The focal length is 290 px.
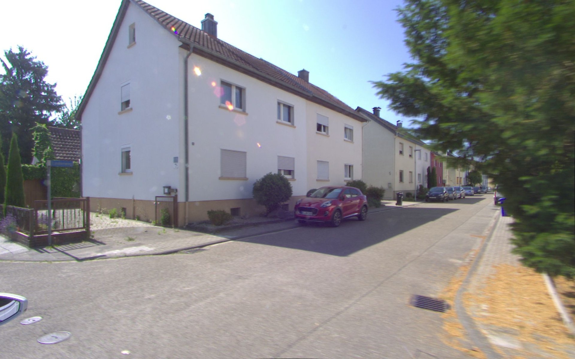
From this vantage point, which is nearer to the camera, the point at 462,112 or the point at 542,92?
the point at 542,92

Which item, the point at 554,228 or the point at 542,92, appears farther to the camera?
the point at 554,228

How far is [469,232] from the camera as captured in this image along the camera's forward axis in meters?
10.4

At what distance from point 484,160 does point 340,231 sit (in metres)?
6.87

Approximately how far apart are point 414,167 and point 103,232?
33.8m

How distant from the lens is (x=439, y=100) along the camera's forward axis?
12.7 feet

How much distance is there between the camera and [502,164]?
164 inches

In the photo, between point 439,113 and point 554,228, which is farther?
point 439,113

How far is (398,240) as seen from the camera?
8.71m

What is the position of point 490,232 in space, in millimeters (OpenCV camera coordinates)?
(7417, 1653, 10766)

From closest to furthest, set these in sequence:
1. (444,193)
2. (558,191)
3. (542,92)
(542,92), (558,191), (444,193)

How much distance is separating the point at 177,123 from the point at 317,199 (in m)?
5.94

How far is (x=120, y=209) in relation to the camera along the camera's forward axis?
13.6m

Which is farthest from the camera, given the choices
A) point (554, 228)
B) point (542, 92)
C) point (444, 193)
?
point (444, 193)

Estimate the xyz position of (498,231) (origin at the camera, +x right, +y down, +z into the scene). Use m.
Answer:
(7.57, 1.60, 10.55)

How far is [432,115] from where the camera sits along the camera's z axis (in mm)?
3835

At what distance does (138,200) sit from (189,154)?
142 inches

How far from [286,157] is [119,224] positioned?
27.1 ft

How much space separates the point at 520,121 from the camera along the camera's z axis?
2.80 metres

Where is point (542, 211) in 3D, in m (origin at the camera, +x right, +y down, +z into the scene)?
(2.60, 0.26, 3.00)

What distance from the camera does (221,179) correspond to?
12.0 metres

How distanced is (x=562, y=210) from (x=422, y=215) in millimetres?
13915

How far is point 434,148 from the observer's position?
4.19 m
